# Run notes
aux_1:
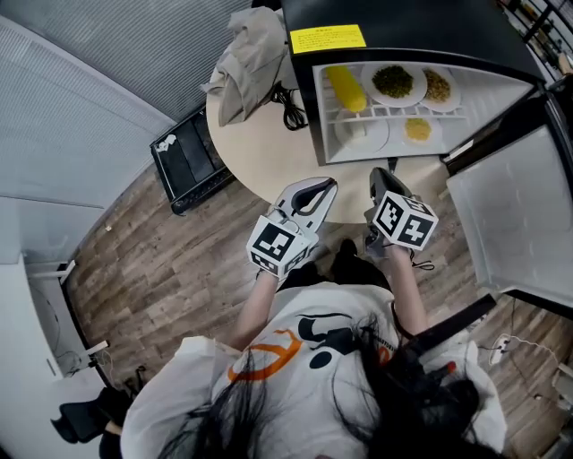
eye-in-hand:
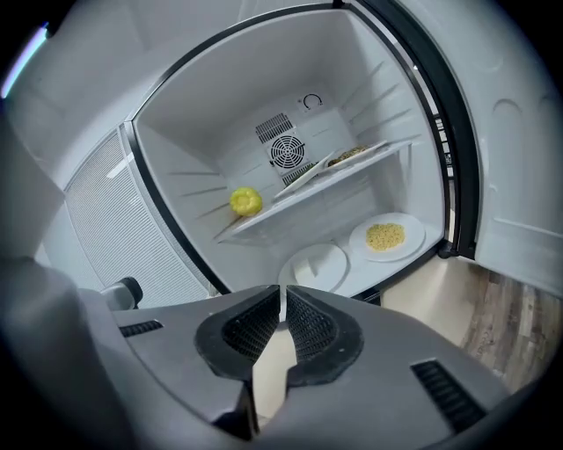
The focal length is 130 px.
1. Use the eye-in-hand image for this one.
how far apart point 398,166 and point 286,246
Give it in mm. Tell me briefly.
337 mm or so.
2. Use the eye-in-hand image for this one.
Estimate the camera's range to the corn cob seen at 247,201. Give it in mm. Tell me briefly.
Roughly 195 mm from the viewpoint.
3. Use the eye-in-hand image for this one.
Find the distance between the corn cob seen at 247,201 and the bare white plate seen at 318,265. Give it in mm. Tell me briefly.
Looks like 196 mm.
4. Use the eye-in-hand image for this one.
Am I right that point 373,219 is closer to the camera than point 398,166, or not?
No
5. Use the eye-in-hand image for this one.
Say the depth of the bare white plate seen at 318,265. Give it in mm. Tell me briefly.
I'd say 273 mm.
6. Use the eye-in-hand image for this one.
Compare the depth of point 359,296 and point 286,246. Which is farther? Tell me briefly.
Point 286,246 is more distant.
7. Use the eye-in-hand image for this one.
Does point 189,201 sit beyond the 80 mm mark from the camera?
Yes
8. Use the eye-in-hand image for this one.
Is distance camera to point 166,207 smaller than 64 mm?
No
